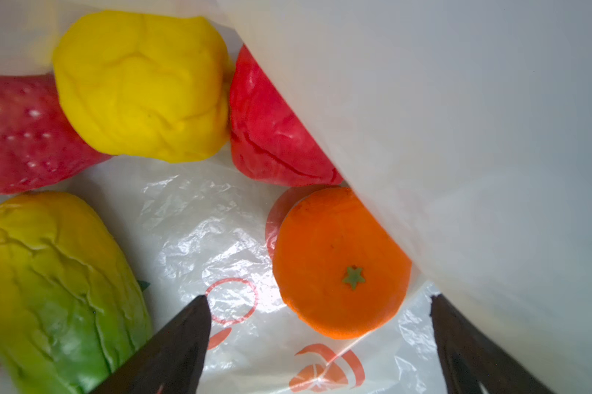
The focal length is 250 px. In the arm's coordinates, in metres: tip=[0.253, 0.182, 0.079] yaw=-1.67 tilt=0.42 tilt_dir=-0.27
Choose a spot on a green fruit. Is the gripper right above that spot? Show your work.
Green fruit: at (62, 312)
Going straight down, the gripper lands at: (314, 277)
Offset right in the picture: about -0.110 m
Offset up in the picture: about -0.010 m
Picture right, in the arm's axes = (cos(yaw), sin(yaw)) = (cos(-1.67), sin(-1.67)) = (-0.099, -0.995)
Picture up, in the arm's axes = (-sin(yaw), cos(yaw)) = (0.995, -0.099)
Move = offset right * picture right + offset up * picture up = -0.110 * (-0.099, -0.995) + (-0.010) * (0.995, -0.099) = (0.001, 0.110) m
Target = tip + move = (0.253, 0.182) + (0.001, 0.110) = (0.254, 0.292) m
Distance to move = sqrt(0.001^2 + 0.110^2) = 0.110 m
Lined up (within 0.02 m)? 0.110 >= 0.02, so no
